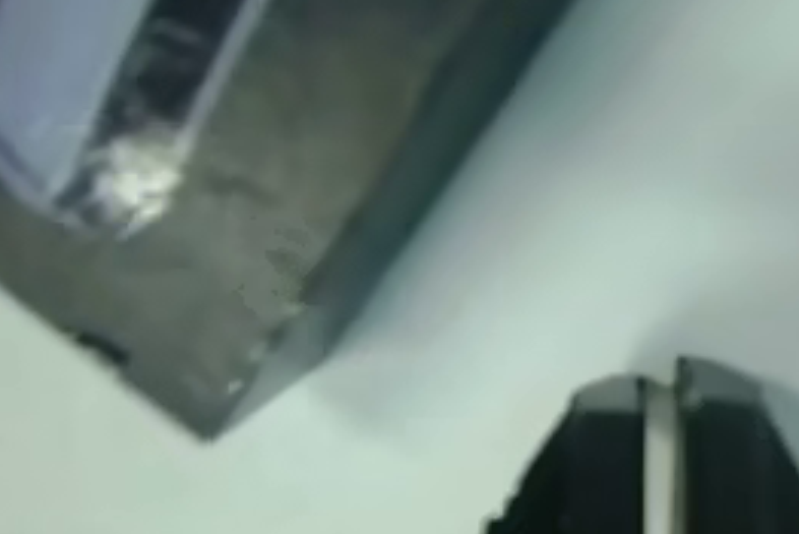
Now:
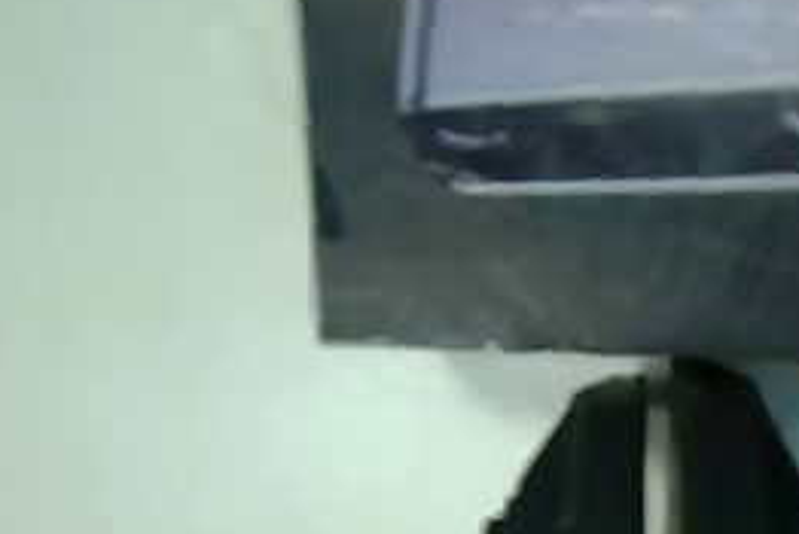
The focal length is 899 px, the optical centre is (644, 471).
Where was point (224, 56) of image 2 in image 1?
out of view
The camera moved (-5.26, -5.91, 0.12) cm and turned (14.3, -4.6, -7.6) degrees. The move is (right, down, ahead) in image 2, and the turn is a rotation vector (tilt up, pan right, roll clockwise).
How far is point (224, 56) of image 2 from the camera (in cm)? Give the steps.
Same point in image 1: out of view, so can't triangulate
Estimated depth: about 11.4 cm
